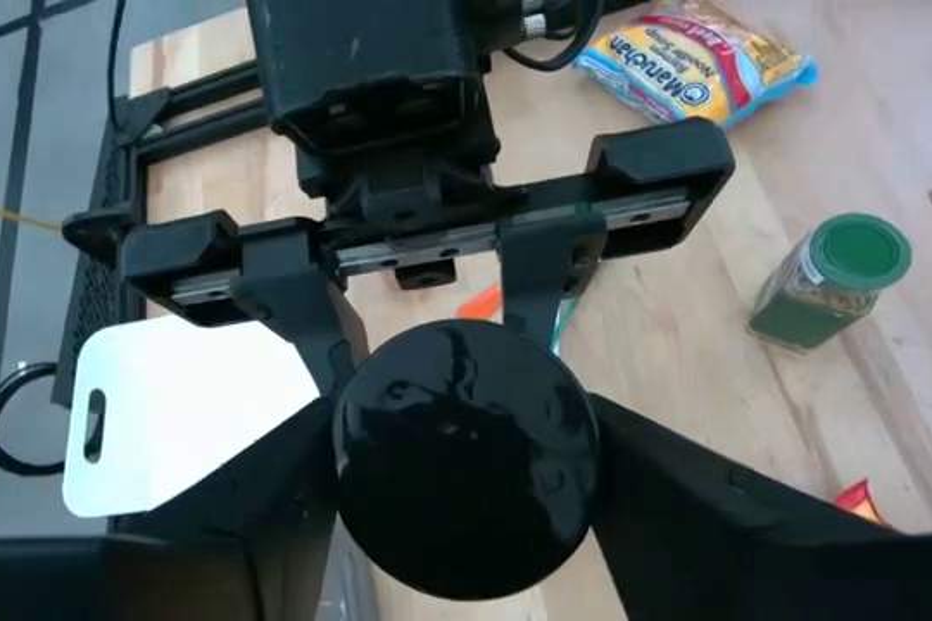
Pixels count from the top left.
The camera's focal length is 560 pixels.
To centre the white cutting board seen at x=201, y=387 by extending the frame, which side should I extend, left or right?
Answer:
left
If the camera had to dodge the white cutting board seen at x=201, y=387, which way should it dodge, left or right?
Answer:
right
